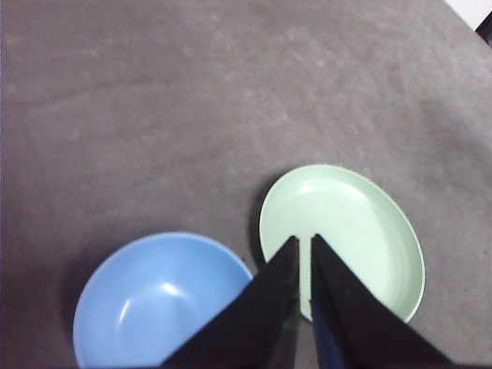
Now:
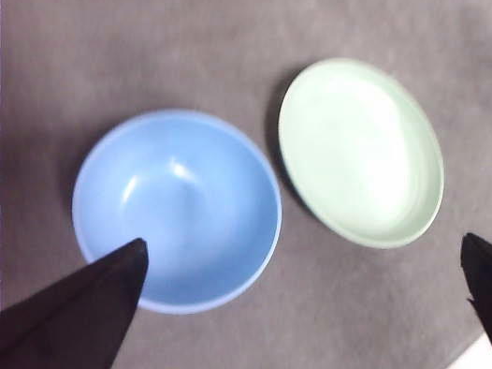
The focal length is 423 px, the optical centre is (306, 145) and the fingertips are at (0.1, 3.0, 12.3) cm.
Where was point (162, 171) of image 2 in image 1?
[152, 290]
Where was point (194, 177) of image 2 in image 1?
[181, 291]
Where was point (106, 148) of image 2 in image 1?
[101, 276]
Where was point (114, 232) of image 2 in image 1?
[111, 353]
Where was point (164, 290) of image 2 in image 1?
out of view
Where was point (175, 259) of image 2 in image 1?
out of view
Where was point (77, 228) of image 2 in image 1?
[77, 354]
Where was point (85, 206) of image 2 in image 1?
[85, 332]
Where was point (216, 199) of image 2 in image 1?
[203, 309]
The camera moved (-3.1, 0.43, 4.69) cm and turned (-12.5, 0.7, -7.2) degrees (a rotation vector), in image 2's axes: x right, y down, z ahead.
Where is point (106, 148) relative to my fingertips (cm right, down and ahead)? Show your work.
Match in image 1: (101, 276)
Lens distortion: small, but the point shifts too little to triangulate reliably
Estimated depth ≈ 28.0 cm
Right of the camera = (x − centre x) × depth / focal length = (106 − 306) × 28.0 / 423 = -13.2 cm
Down from the camera = (y − centre y) × depth / focal length = (148 − 145) × 28.0 / 423 = 0.2 cm
From the fingertips = (right, down, depth) − fingertips = (-13.2, 0.2, 28.0) − (0.1, 3.0, 12.3) = (-13.3, -2.8, 15.7) cm
Between the fingers? no
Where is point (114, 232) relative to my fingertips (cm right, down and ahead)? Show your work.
Match in image 1: (111, 353)
Lens distortion: small, but the point shifts too little to triangulate reliably
Estimated depth ≈ 29.3 cm
Right of the camera = (x − centre x) × depth / focal length = (114 − 306) × 29.3 / 423 = -13.3 cm
Down from the camera = (y − centre y) × depth / focal length = (232 − 145) × 29.3 / 423 = 6.0 cm
From the fingertips = (right, down, depth) − fingertips = (-13.3, 6.0, 29.3) − (0.1, 3.0, 12.3) = (-13.4, 3.0, 17.0) cm
Between the fingers? no
